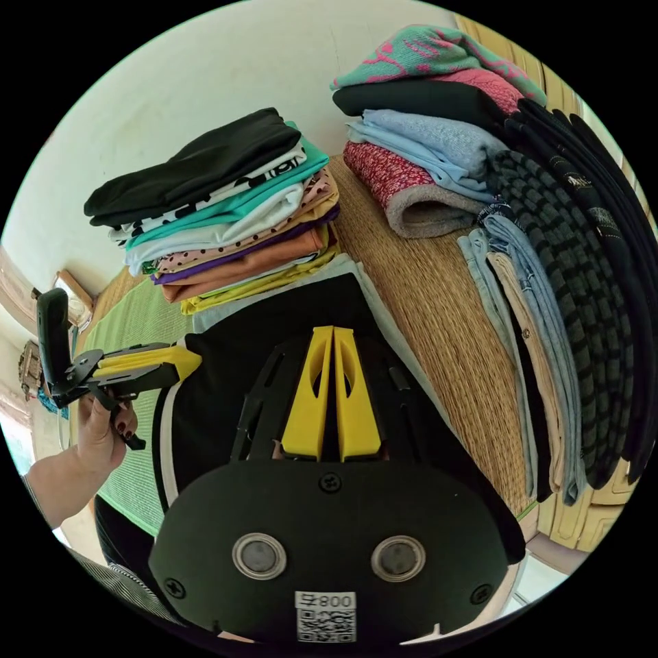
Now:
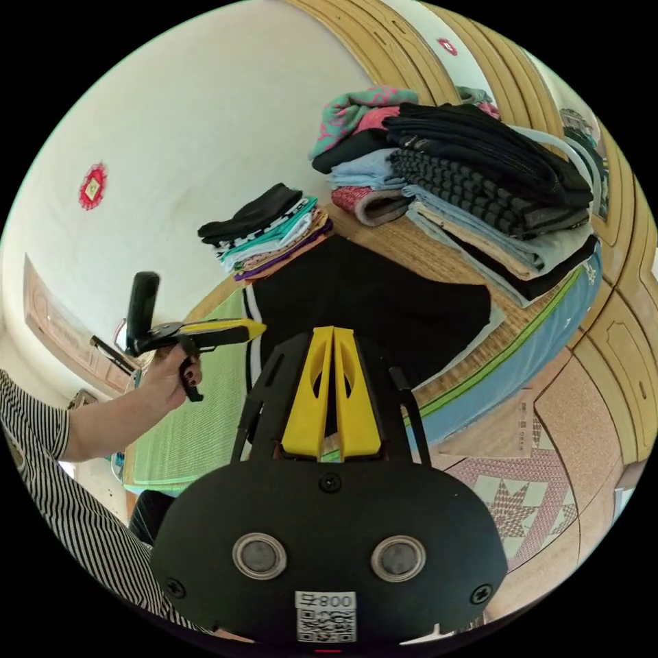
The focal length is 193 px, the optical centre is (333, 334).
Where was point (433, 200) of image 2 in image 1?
[544, 295]
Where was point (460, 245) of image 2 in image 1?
[528, 378]
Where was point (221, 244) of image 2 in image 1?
[122, 227]
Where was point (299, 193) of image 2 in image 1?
[293, 136]
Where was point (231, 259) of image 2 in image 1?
[135, 256]
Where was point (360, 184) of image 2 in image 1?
[410, 156]
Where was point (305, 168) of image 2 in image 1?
[319, 97]
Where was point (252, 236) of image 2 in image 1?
[172, 216]
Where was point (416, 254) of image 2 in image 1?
[463, 347]
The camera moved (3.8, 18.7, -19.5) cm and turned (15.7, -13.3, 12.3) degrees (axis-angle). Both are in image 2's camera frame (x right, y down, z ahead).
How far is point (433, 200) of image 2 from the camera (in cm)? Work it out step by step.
In image 1: (544, 295)
Lens distortion: too large to triangulate
Estimated depth ≈ 27.4 cm
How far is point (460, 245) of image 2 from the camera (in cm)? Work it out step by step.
In image 1: (528, 378)
Lens distortion: too large to triangulate
Estimated depth ≈ 27.5 cm
